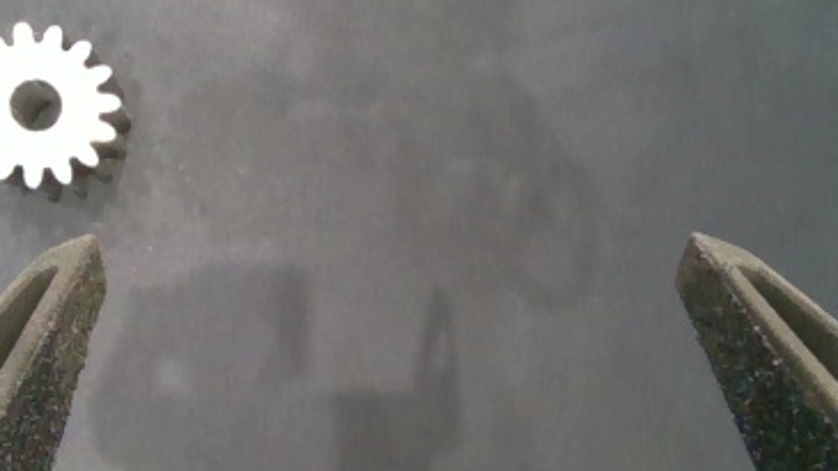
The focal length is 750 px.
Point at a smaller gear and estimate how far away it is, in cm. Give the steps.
Location: (33, 97)
Edge pixels: (3, 40), (72, 178)
Size in pixels = √((72 - 3)² + (178 - 40)²) = 154 px
Actual size ≈ 4.6 cm
Distance = focal length · actual size / size in pixels = 750 · 4.6 / 154 = 22.4 cm
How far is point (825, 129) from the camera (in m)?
0.296
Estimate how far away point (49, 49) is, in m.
0.227
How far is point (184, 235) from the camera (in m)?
0.264
